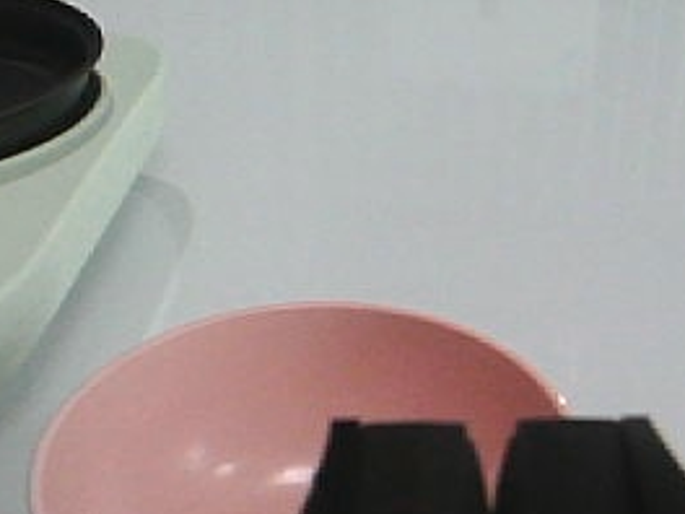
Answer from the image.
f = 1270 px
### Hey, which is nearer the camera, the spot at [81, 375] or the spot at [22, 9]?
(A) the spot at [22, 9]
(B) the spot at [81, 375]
(B)

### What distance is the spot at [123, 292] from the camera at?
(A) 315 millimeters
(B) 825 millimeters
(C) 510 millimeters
(C)

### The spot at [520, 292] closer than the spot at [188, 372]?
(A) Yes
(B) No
(B)

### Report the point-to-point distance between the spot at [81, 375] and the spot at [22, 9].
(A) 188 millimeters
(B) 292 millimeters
(A)

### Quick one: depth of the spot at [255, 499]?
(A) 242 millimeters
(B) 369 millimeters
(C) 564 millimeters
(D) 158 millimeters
(B)

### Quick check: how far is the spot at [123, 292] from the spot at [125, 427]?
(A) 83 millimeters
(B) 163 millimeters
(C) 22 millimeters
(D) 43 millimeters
(B)

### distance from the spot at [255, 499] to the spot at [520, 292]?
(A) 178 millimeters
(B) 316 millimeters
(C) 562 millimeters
(A)

